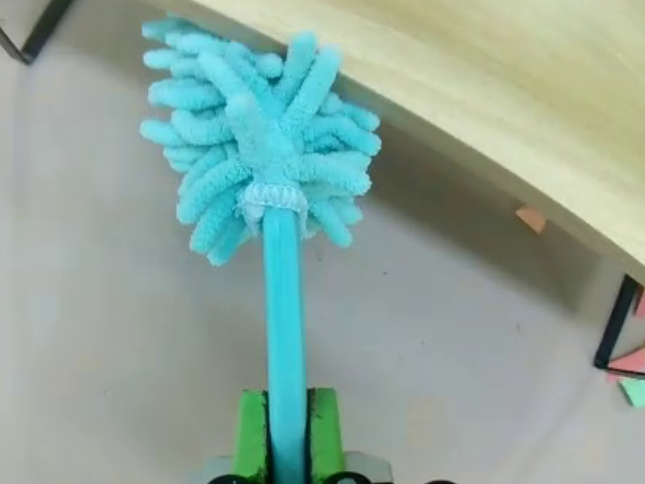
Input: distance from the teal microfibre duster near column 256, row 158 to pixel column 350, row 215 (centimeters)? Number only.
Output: 3.3
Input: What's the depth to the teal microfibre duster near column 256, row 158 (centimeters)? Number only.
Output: 13.7
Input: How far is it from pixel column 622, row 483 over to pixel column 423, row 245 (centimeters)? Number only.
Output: 22.8
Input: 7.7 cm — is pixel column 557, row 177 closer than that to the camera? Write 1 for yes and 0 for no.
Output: 0
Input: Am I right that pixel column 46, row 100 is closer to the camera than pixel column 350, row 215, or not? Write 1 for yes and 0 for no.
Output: 0
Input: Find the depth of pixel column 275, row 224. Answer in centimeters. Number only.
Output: 13.8
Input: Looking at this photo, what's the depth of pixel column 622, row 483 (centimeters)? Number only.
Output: 33.9
